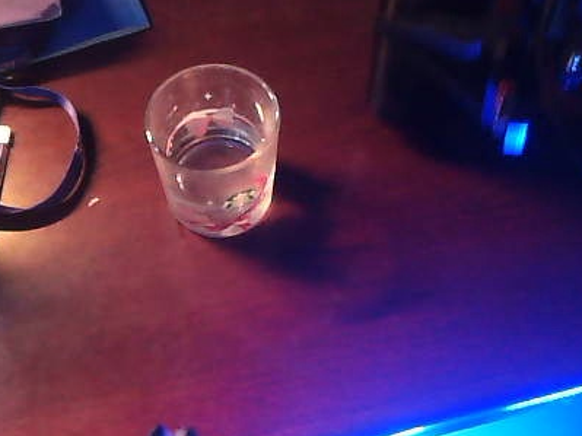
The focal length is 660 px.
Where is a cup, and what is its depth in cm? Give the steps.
Pixel: (213, 114)
Endpoints: (212, 64), (212, 236)
Apparent size = 236 − 64 = 172 px
True size ≈ 11.2 cm
Depth = focal length × true size ÷ apparent size = 660 × 11.2 ÷ 172 = 43.0 cm
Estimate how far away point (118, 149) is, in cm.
48.1
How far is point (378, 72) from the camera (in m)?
0.431
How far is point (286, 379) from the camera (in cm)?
39.7
